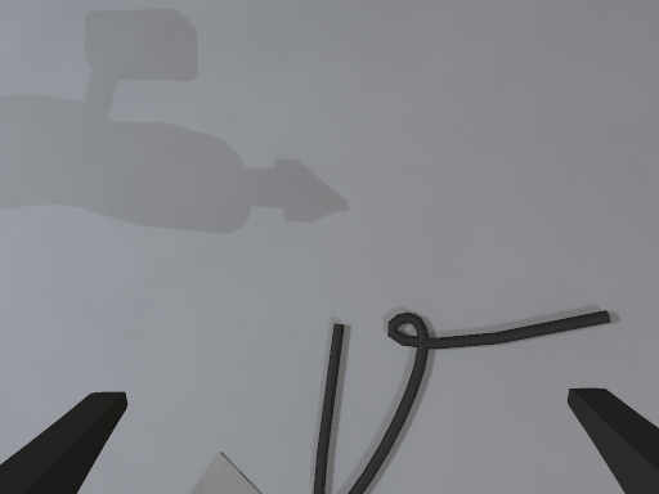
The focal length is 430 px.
The surface at (493, 322) is at a depth of 193 mm.
The surface at (578, 21) sits 210 mm from the camera.
The vector from the surface at (578, 21) to the surface at (604, 229) has a length of 104 mm.
Along the camera's viewing axis, the surface at (288, 449) is 208 mm out.
The surface at (479, 228) sits 203 mm from the camera.
The distance from the surface at (200, 417) to the surface at (479, 228) is 169 mm.
